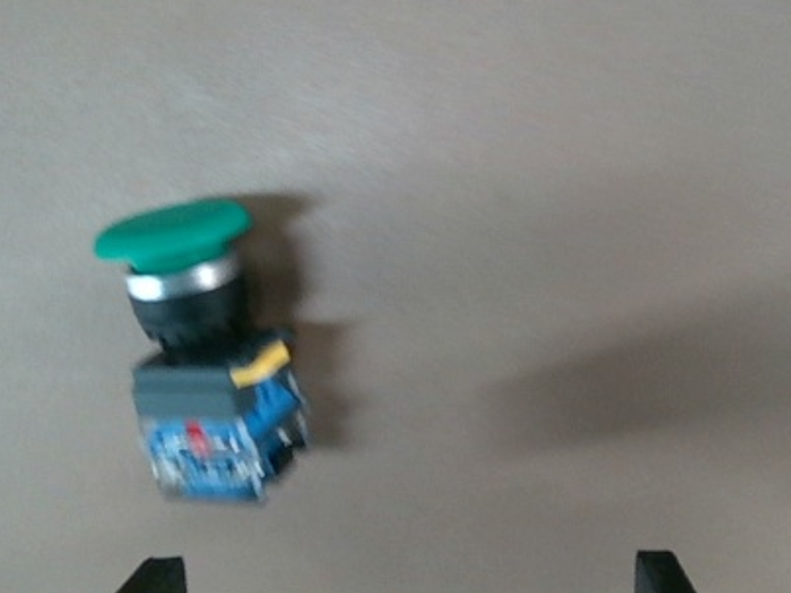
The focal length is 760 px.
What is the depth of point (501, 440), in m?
0.205
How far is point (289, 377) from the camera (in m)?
0.216
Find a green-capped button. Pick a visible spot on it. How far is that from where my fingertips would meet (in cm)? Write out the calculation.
Where the fingertips would meet: at (415, 571), depth ≈ 16.4 cm
Green-capped button: at (167, 240), depth ≈ 18.8 cm
Forward = object depth − fingertip depth = 18.8 − 16.4 = 2.4 cm
Right of the fingertips ≈ -6.3 cm
Down from the fingertips ≈ -7.3 cm
Total distance = √(forward² + right² + down²) = √(2.4² + (-6.3)² + (-7.3)²) = 9.9 cm
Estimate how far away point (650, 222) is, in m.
0.176
